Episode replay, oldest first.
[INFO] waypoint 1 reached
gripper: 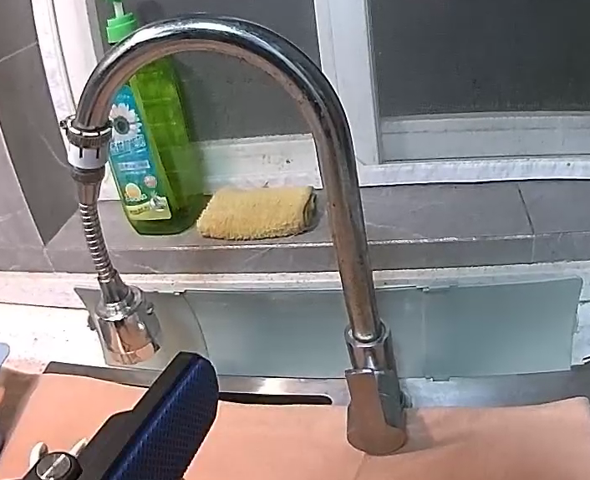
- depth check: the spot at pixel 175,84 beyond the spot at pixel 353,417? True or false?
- True.
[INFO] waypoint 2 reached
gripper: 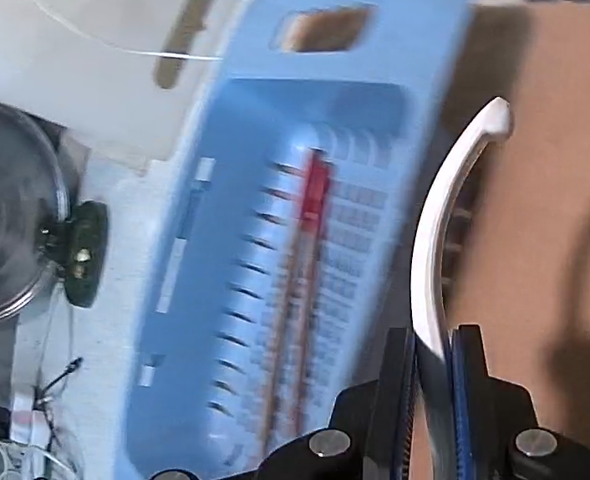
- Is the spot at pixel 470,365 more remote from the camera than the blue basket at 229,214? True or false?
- False.
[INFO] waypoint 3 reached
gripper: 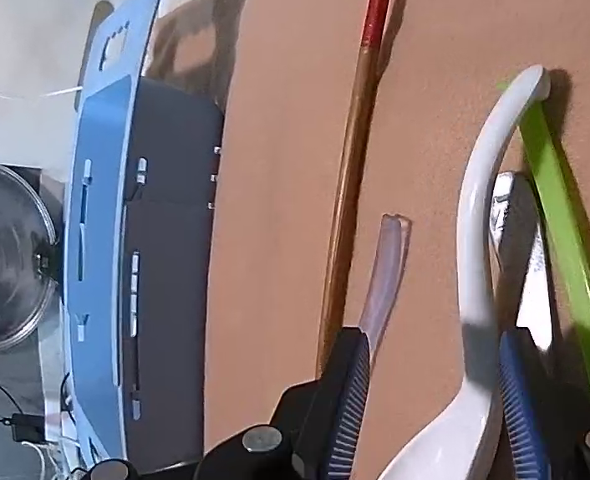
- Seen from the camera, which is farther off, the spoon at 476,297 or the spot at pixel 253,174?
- The spot at pixel 253,174.
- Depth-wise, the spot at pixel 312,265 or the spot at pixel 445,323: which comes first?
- The spot at pixel 445,323.
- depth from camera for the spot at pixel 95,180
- 43.1 cm.
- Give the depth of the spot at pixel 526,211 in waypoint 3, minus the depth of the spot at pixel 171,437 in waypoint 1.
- 3.9 cm.
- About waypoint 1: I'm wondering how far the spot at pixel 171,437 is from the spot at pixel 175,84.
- 53.3 cm.
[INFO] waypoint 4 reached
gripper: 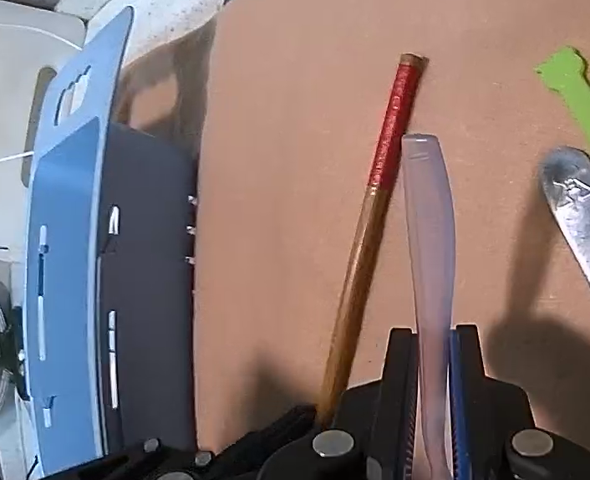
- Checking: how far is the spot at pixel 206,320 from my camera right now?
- 27.0 cm.
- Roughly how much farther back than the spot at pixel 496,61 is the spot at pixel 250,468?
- 2.8 cm.
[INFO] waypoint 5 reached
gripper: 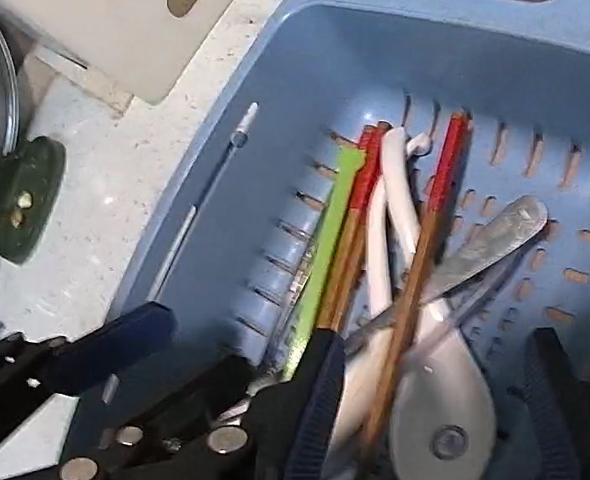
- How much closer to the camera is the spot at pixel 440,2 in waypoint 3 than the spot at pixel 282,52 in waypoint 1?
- 10.6 cm.
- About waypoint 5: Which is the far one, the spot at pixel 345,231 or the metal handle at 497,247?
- The spot at pixel 345,231.
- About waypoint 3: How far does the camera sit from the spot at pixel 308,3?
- 23.5 cm.
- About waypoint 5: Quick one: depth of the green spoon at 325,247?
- 24.2 cm.
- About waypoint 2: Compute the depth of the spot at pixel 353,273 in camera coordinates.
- 29.8 cm.
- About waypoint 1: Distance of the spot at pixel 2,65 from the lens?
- 53.2 cm.
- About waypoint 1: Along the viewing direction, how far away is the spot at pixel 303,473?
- 36.8 cm.
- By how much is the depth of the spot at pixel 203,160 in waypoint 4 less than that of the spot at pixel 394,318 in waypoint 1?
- 14.2 cm.
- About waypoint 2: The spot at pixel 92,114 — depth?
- 45.4 cm.
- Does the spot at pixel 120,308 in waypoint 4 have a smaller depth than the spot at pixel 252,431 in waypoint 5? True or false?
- False.
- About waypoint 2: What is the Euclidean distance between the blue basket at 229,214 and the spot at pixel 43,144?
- 45.2 cm.
